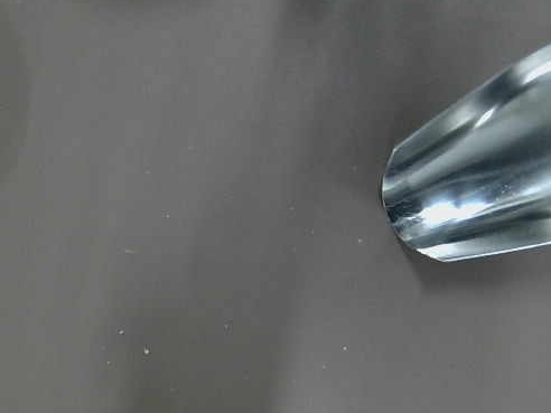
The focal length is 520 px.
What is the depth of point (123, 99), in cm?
32.7
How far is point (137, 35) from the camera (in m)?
0.33
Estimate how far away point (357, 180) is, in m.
0.31
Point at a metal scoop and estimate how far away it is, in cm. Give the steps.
Position in the image: (491, 179)
Endpoints: (481, 87), (511, 250)
Size in the image = sqrt((511 - 481)^2 + (250 - 87)^2) = 166 px
True size ≈ 9.2 cm
Distance from the camera = focal length * true size / size in the image = 520 * 9.2 / 166 = 28.8 cm
